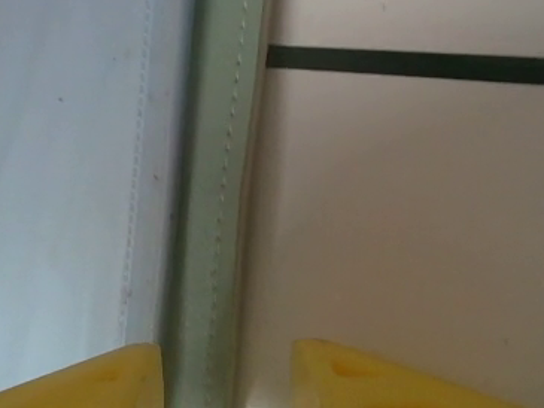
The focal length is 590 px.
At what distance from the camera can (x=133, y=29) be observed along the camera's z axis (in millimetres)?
105

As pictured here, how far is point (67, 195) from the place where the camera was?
0.372 feet

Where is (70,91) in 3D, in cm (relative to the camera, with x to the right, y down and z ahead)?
(-4.0, -2.2, 11.2)

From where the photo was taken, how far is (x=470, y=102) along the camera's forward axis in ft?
0.293

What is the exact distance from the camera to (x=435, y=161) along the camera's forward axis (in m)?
0.092

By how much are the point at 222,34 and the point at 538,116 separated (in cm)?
5.1

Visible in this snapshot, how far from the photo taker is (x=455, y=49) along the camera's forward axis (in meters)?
0.089

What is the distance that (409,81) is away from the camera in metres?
0.092

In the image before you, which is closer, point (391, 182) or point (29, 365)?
point (391, 182)

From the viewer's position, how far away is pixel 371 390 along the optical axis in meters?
0.076

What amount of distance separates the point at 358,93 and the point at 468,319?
38 millimetres

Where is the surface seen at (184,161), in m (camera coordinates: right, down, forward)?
(-0.016, -0.008, 0.103)

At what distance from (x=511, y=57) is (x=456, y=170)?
0.018m

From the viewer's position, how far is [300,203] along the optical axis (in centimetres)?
10.0

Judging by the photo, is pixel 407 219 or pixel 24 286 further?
pixel 24 286

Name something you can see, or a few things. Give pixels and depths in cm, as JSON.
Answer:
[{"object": "card holder", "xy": [215, 164], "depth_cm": 10.1}]

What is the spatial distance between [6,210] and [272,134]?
0.194 ft

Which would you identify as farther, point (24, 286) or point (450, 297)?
point (24, 286)
